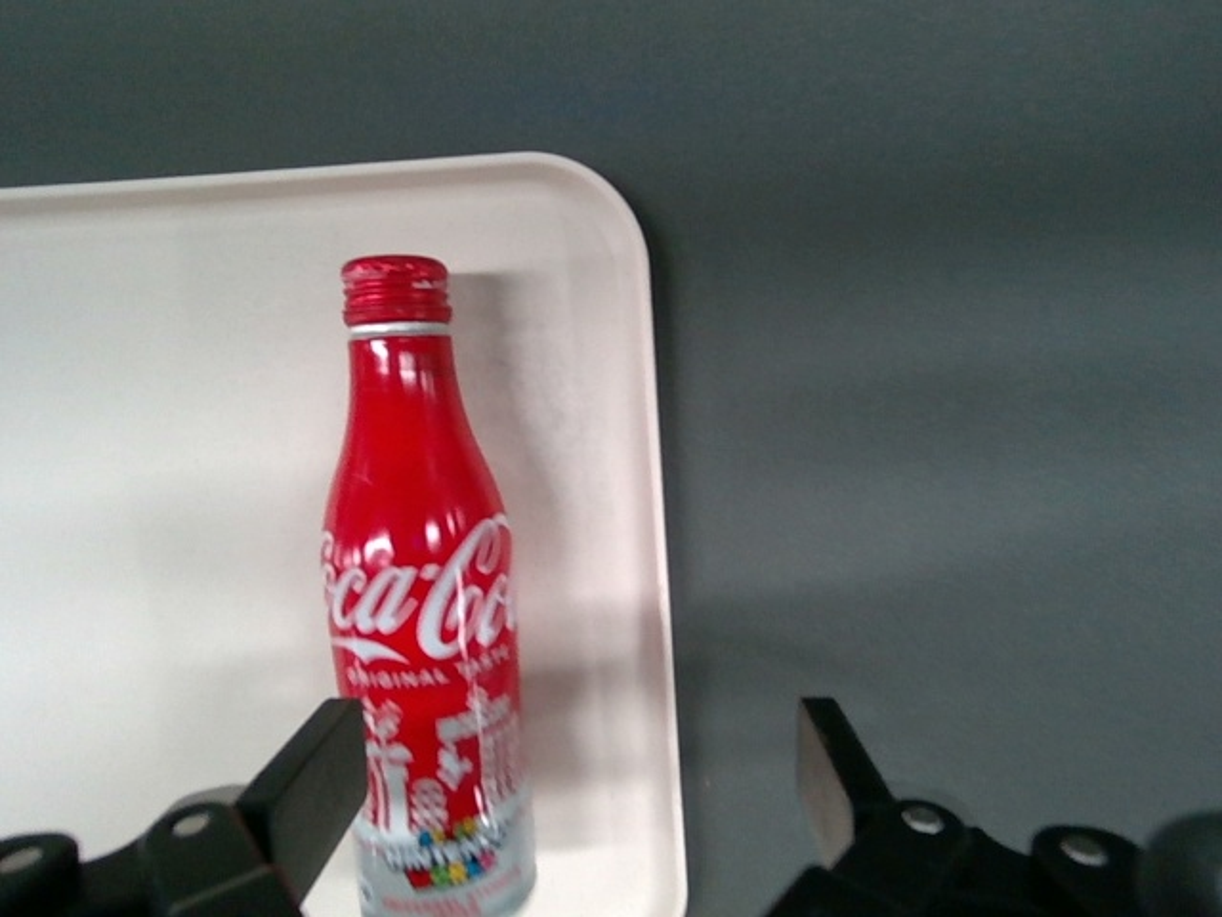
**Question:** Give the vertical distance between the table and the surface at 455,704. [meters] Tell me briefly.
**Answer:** It's 0.057 meters up.

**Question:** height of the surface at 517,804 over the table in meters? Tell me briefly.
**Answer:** Its height is 0.044 meters.

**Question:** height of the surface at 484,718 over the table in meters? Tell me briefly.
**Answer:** Its height is 0.052 meters.

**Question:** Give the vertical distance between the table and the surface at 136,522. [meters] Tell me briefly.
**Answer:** Its height is 0.000 meters.

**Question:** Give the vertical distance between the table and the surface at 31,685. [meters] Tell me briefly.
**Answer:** Its height is 0.000 meters.

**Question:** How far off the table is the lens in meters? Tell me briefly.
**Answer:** The camera is at 0.241 meters.

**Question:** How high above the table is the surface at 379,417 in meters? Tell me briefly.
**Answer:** Its height is 0.050 meters.

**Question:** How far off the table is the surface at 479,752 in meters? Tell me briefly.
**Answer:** Its height is 0.054 meters.

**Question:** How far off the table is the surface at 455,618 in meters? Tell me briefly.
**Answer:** Its height is 0.056 meters.

